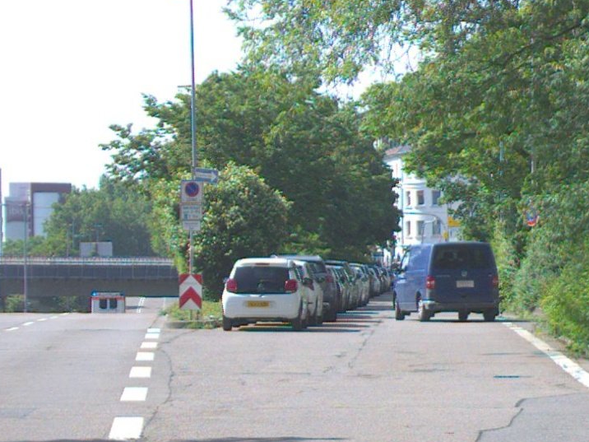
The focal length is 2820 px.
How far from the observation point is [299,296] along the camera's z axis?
57177 millimetres

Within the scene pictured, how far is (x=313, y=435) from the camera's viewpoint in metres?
22.7

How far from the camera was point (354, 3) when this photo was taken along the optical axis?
40.1 metres

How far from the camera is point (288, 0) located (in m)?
41.6
